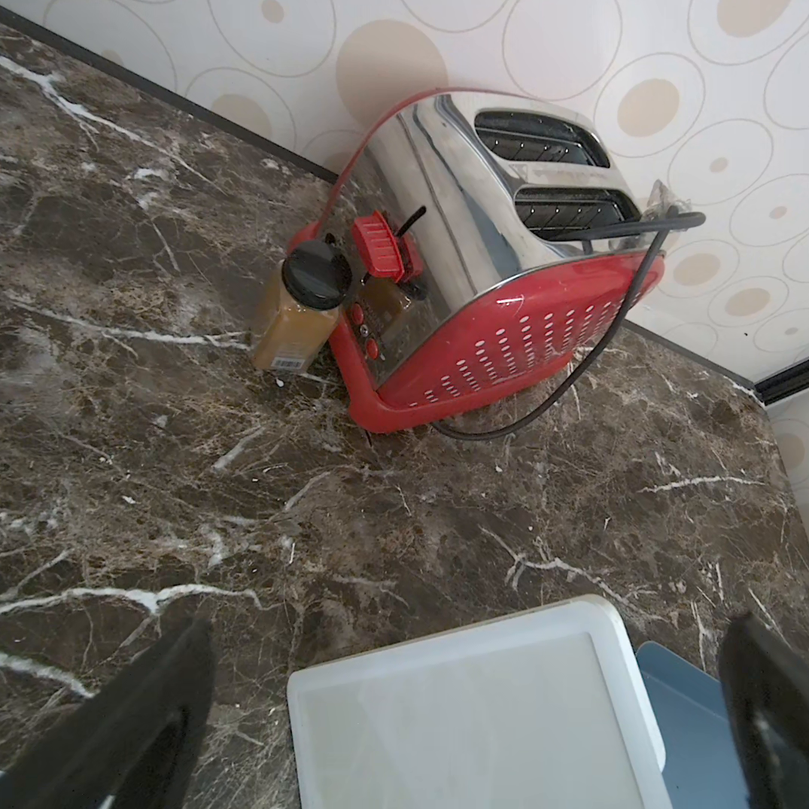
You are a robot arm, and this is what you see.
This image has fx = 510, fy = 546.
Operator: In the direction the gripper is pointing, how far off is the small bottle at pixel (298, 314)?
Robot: About 24.2 centimetres.
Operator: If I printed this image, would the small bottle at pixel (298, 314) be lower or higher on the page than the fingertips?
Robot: In the image, the small bottle at pixel (298, 314) appears higher than the fingertips.
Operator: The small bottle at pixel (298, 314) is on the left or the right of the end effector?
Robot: Pretty sure it's left.
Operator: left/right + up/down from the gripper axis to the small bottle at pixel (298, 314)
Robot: It's 10.8 centimetres left and 3.5 centimetres down in the gripper's frame.
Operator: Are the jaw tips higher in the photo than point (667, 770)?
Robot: Yes.
